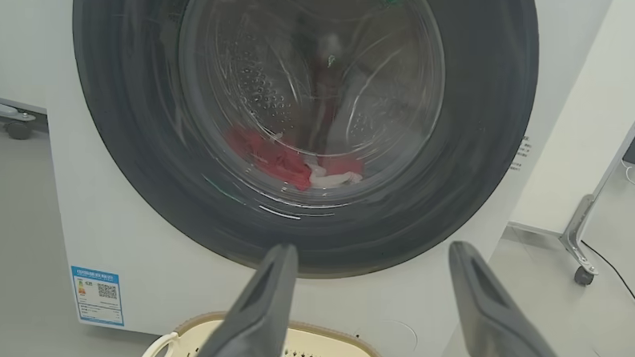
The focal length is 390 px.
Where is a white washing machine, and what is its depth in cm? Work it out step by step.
Position in the image: (310, 76)
Edge pixels: (51, 138), (546, 138)
Span in pixels = 546 - 51 = 495 px
Actual span ~ 56.6 cm
Depth = focal length * actual span / span in pixels = 390 * 56.6 / 495 = 44.6 cm
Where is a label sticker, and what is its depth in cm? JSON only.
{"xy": [96, 284], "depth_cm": 53.1}
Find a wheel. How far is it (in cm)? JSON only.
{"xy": [18, 130], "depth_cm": 97.9}
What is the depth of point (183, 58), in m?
0.397
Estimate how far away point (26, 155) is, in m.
0.930
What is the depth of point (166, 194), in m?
0.436
